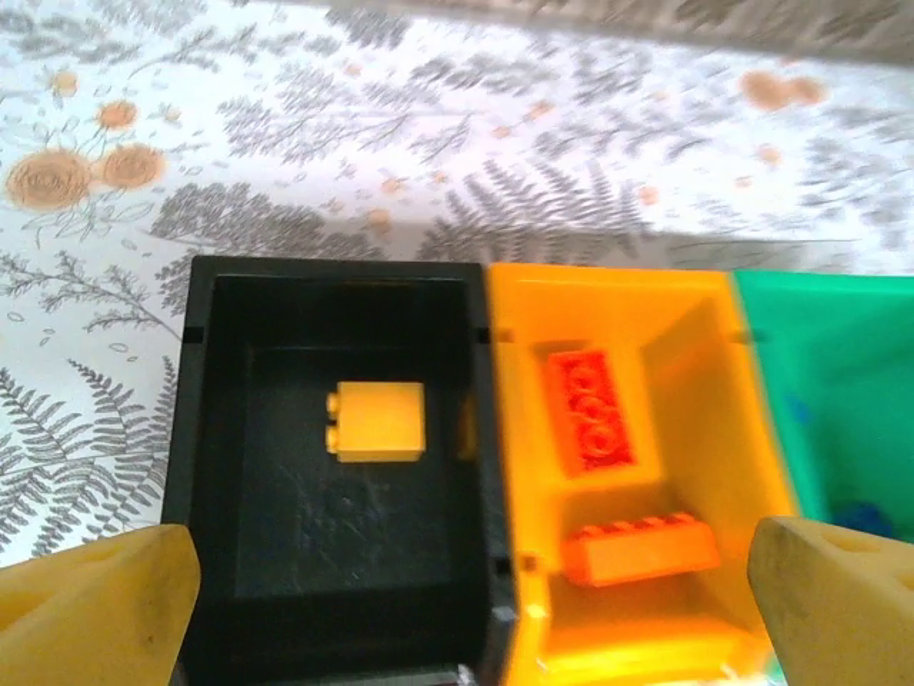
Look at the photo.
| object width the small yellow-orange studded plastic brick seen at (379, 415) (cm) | 4 |
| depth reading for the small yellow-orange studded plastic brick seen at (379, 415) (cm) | 25 |
